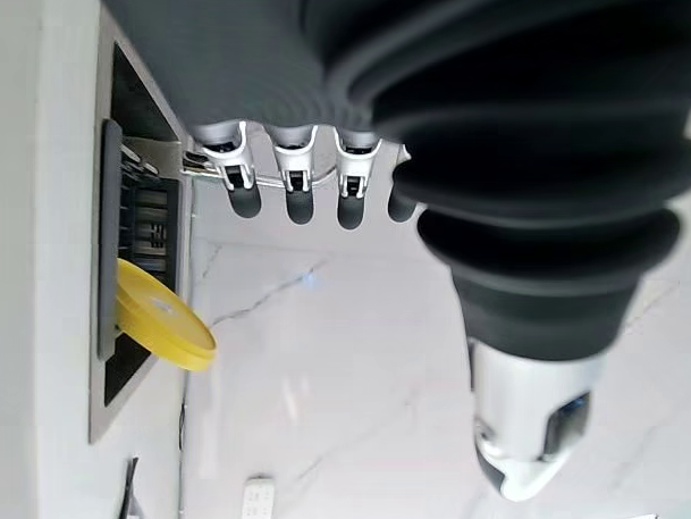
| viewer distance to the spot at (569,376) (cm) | 7 |
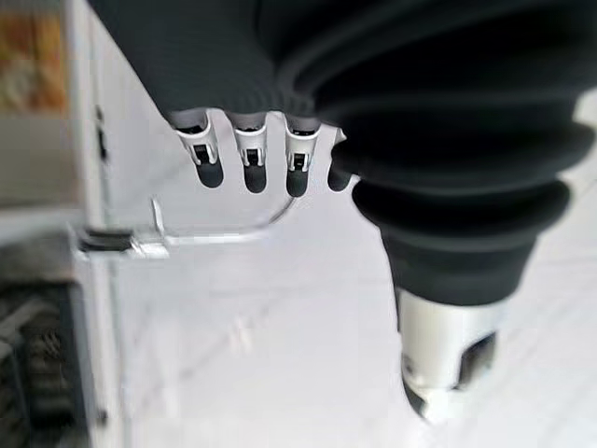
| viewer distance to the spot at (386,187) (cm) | 6 |
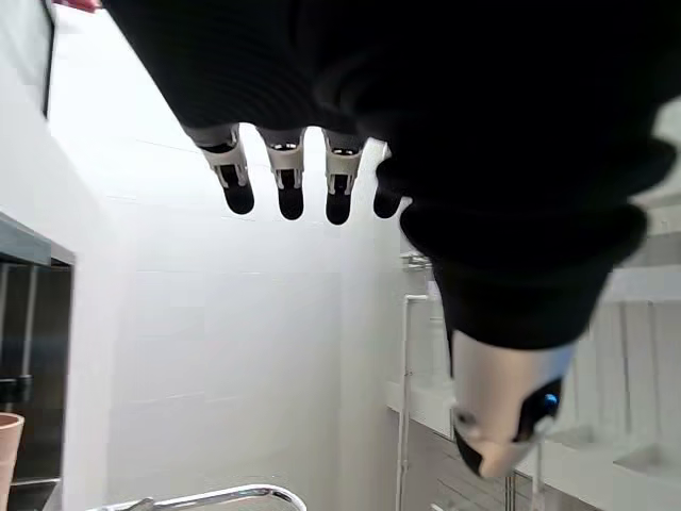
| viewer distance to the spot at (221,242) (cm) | 191 |
